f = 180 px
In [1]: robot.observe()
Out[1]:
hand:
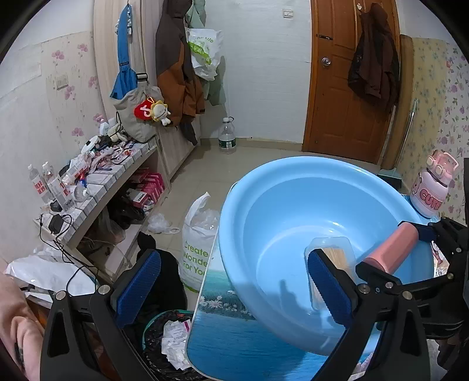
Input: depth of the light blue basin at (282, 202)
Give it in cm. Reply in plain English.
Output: It's about 24.9cm away.
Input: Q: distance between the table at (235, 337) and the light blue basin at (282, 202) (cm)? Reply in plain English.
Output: They're about 18.6cm apart.
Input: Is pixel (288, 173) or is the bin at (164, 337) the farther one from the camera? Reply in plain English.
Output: I think the bin at (164, 337).
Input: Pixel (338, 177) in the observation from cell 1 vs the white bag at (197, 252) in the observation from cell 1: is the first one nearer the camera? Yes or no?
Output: Yes.
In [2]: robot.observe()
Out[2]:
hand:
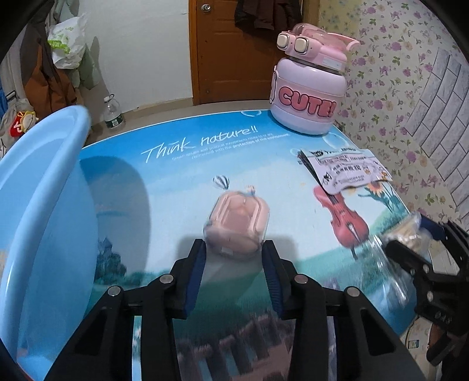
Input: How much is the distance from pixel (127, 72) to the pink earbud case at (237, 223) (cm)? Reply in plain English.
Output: It comes to 157.9cm.
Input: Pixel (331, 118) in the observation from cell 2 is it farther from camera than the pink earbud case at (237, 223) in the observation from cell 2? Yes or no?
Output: Yes.
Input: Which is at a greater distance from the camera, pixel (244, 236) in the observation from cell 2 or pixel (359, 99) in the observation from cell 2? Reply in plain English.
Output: The farther one is pixel (359, 99) in the observation from cell 2.
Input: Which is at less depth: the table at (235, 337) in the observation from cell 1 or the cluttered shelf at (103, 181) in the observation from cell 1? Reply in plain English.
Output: The table is closer.
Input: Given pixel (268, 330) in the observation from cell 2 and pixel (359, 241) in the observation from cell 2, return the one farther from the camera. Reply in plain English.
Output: Pixel (359, 241) in the observation from cell 2 is deeper.
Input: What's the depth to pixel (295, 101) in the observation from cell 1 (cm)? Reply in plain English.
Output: Looks like 132.8cm.
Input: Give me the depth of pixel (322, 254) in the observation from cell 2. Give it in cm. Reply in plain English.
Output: Looks like 12.8cm.
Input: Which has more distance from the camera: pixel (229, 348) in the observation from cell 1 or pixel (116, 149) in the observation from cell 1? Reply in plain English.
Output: It would be pixel (116, 149) in the observation from cell 1.
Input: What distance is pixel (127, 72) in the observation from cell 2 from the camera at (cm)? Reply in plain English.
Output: Around 97.8cm.
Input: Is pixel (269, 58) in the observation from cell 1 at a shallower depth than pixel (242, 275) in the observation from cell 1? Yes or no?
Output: No.
